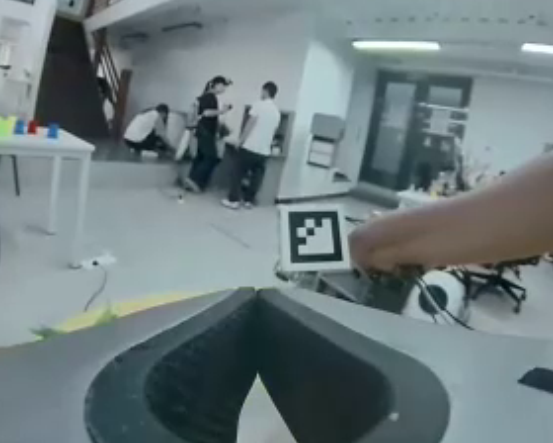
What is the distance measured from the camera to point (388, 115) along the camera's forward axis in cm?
505.6

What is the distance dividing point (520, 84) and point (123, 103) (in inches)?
259.02

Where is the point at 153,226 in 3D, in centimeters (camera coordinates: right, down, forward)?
(-104.6, 7.2, 246.0)

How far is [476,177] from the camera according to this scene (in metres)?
3.396

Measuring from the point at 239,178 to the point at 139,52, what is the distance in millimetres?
4375

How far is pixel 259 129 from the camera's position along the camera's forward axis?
333.7 cm

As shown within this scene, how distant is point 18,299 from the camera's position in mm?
1208

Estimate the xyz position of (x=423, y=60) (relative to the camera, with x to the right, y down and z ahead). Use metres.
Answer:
(2.633, -2.639, 4.422)

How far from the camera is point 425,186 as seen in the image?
2464 mm

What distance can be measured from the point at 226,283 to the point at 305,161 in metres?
2.640

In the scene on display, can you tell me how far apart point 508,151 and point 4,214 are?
620.8 centimetres

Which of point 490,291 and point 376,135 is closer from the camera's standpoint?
point 490,291

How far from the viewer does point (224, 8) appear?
3.742 meters

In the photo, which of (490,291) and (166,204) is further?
(166,204)

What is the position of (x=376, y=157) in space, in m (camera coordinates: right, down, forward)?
(1.854, -1.125, 5.329)

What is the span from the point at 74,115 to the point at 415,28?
5.633 m

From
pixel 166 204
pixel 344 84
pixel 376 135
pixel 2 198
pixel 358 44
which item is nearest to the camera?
pixel 2 198

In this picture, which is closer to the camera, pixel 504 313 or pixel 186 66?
pixel 504 313

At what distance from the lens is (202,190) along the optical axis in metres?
3.747

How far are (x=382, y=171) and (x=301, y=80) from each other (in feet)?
8.402

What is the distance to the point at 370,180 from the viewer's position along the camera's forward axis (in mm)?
5485

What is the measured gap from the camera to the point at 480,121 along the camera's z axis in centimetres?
418.1

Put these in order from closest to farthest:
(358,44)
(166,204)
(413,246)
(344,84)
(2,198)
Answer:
(413,246) → (2,198) → (166,204) → (358,44) → (344,84)
